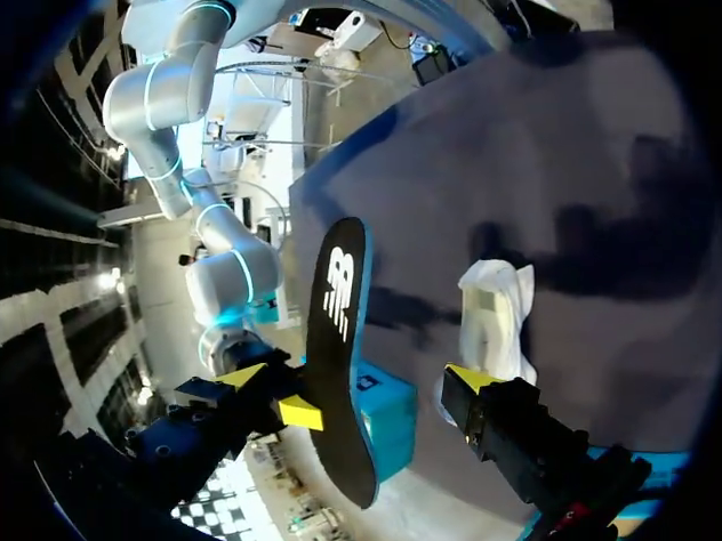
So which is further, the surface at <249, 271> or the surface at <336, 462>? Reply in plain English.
Of the surface at <249, 271> and the surface at <336, 462>, the camera is farther from the surface at <249, 271>.
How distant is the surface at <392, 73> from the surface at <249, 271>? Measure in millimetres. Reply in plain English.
The surface at <249, 271> and the surface at <392, 73> sit about 1739 millimetres from each other.
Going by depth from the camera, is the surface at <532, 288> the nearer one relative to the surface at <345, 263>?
no
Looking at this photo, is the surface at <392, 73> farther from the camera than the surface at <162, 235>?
no
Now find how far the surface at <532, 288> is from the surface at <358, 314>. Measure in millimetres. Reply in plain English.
distance from the surface at <358, 314> to the surface at <532, 288> is roughly 286 millimetres
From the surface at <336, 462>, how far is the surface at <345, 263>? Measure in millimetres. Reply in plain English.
The 3D distance between the surface at <336, 462> and the surface at <345, 263> comes to 171 millimetres.
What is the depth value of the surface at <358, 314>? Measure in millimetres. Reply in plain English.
The distance between the lens and the surface at <358, 314> is 137 millimetres.
